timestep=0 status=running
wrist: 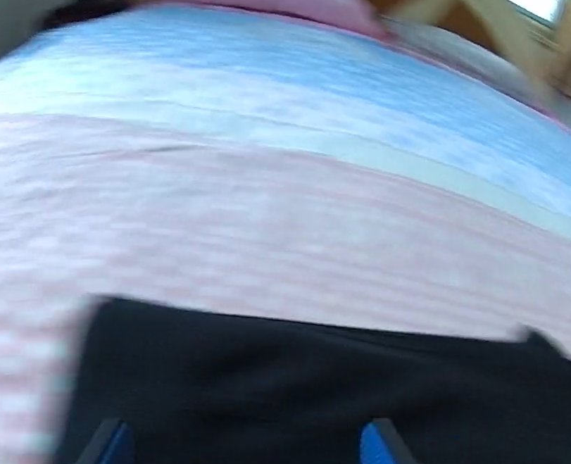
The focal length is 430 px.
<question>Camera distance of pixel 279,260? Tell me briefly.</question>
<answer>Close to 9.9 inches.</answer>
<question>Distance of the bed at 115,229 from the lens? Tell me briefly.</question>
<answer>It's roughly 9.4 inches from the lens.</answer>
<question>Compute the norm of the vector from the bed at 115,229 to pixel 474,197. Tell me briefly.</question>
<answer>Roughly 13.5 inches.</answer>
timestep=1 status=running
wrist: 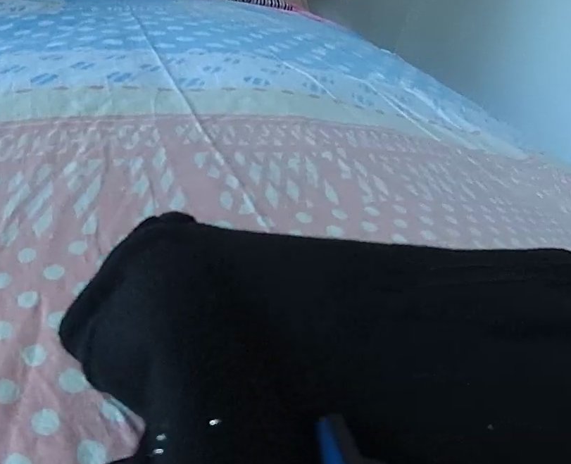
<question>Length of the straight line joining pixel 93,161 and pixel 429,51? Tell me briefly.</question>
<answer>It's about 84.9 inches.</answer>
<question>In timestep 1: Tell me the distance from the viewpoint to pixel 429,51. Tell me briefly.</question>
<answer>Estimated at 79.0 inches.</answer>
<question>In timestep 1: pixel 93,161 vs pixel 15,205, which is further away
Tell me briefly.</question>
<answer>Pixel 93,161 is further away.</answer>
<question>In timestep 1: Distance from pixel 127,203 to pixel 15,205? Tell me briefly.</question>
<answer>Just about 2.4 inches.</answer>
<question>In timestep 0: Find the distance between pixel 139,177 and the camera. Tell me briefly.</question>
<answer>Depth: 11.5 inches.</answer>
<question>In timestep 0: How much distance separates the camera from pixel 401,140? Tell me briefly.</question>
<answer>About 18.9 inches.</answer>
